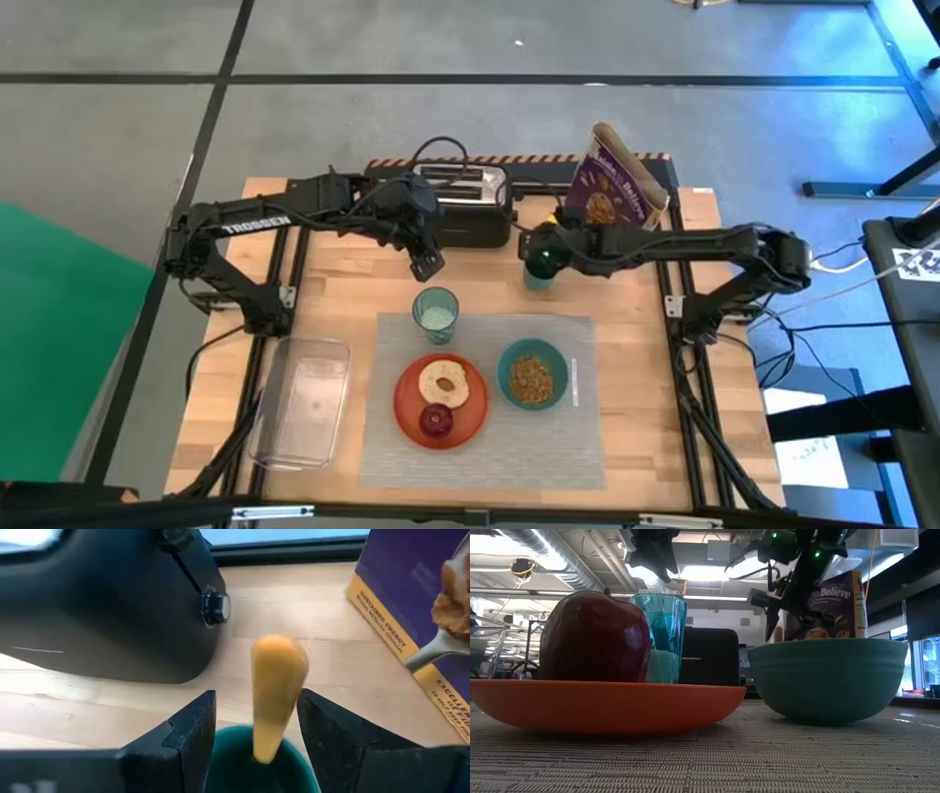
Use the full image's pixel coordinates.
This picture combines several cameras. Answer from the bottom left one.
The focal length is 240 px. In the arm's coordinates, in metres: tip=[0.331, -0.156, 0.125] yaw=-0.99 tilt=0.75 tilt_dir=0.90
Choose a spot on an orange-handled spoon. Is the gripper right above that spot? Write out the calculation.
Orange-handled spoon: pixel (275, 694)
Where the gripper would land: (257, 701)
Gap right in the image ≈ 0.010 m
Gap up in the image ≈ -0.001 m
Image right, in the arm's axes = (cos(yaw), sin(yaw)) = (cos(-0.99), sin(-0.99)) = (0.549, -0.836)
Image up, in the arm's axes = (-sin(yaw), cos(yaw)) = (0.836, 0.549)
Move = gap right × image right + gap up × image up = 0.010 × (0.549, -0.836) + (-0.001) × (0.836, 0.549) = (0.005, -0.009) m
New position = tip + move = (0.331, -0.156) + (0.005, -0.009) = (0.336, -0.165) m
Length of the move = √(0.005² + (-0.009)²) = 0.010 m
Lined up (within 0.02 m)? 0.010 < 0.02, so yes
